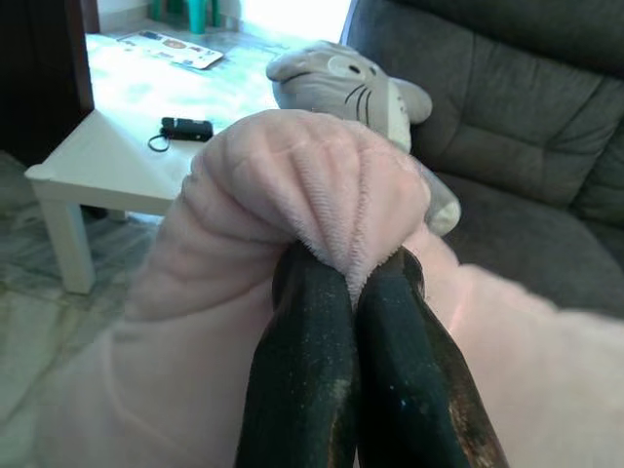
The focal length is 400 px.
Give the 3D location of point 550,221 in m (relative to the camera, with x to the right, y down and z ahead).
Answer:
(0.526, -0.018, 0.882)

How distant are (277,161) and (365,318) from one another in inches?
1.65

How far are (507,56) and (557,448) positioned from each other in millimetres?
980

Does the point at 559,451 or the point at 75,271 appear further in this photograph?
the point at 75,271

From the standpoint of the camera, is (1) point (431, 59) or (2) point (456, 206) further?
(1) point (431, 59)

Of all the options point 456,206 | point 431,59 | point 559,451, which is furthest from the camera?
point 431,59

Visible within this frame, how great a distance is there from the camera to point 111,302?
96.6 cm

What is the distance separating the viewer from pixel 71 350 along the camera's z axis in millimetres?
860

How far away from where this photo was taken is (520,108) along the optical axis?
0.908m

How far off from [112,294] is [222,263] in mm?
1008

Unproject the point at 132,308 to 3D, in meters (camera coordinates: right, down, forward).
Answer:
(-0.057, 0.025, 0.122)

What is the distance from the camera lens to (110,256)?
1070 mm

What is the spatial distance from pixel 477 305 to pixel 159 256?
97 mm

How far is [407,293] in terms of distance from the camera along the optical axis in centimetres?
6.8

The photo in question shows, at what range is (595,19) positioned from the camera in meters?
0.841

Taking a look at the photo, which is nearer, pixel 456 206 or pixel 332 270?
pixel 332 270

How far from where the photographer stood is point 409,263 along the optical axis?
0.080 m

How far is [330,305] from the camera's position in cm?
6.5

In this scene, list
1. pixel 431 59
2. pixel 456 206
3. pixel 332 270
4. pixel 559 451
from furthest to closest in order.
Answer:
pixel 431 59 → pixel 456 206 → pixel 559 451 → pixel 332 270

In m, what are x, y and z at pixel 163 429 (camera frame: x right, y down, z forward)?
(-0.045, 0.059, 0.116)

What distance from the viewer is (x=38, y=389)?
0.796 metres

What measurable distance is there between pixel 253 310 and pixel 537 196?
1033 millimetres

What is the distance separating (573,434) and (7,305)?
1120 mm
